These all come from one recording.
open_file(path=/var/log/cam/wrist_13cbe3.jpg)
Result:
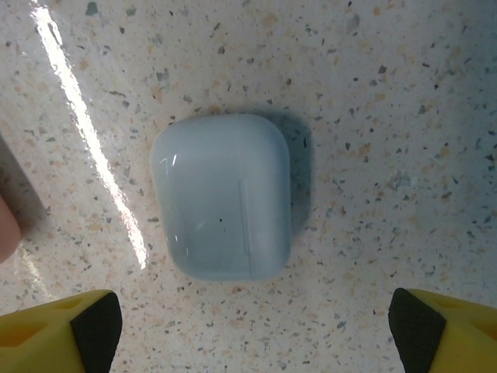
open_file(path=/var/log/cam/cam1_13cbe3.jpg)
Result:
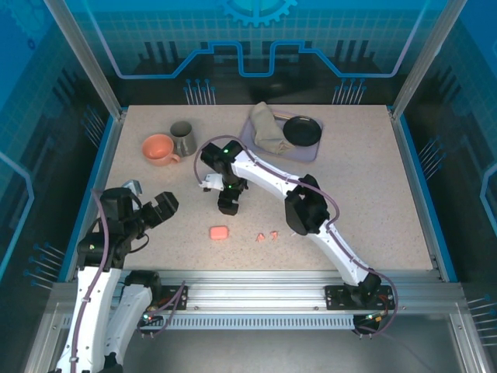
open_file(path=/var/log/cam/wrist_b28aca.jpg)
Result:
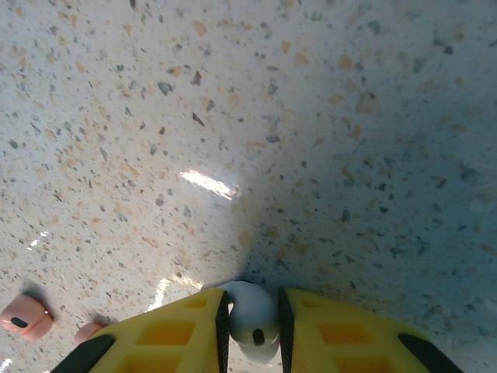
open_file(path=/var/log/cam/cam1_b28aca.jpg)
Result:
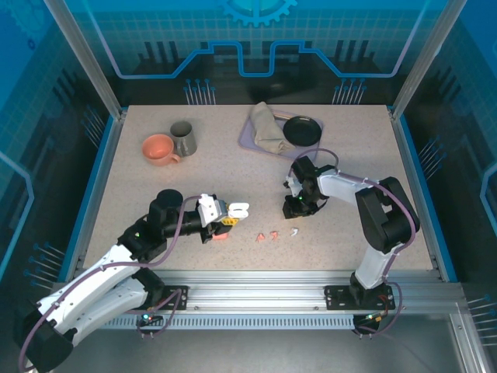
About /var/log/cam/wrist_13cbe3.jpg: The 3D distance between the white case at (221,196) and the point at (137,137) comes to 3.9 centimetres.
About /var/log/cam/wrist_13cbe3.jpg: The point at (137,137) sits 10.6 centimetres from the camera.
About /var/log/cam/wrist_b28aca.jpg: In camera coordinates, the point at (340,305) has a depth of 7.5 centimetres.
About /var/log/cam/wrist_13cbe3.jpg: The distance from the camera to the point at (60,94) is 10.1 centimetres.
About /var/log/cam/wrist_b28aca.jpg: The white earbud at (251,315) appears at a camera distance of 8.0 centimetres.
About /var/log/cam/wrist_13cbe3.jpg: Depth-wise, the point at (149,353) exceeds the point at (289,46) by 5.6 centimetres.
